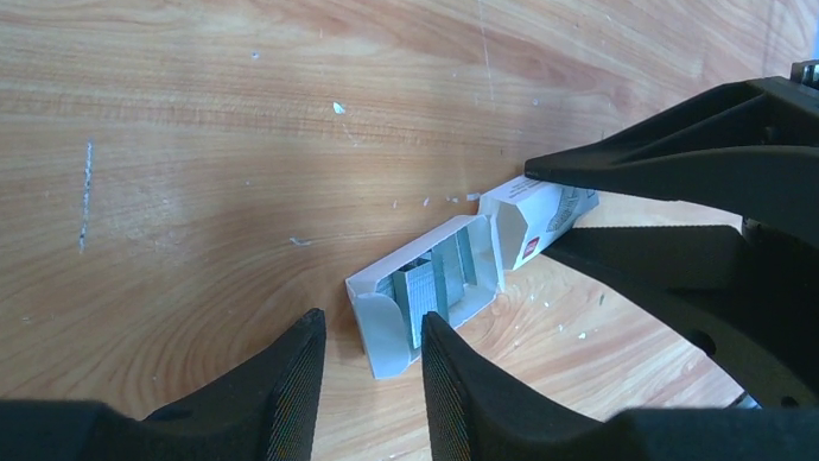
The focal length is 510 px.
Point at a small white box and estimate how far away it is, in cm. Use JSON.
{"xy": [532, 208], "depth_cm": 18.4}
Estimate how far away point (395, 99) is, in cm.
16.1
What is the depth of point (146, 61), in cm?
11.2
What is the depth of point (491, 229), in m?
0.18
